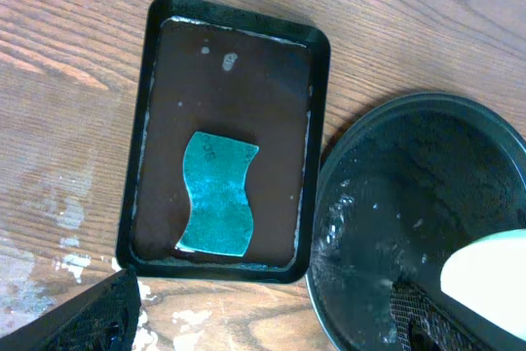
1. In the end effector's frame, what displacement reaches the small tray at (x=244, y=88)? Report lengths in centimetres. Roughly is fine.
In the tool frame, the small tray is offset from the fingertips by 2 centimetres left, 1 centimetre up and 28 centimetres forward.
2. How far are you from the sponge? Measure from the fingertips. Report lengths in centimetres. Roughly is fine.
The sponge sits 24 centimetres from the gripper's fingertips.
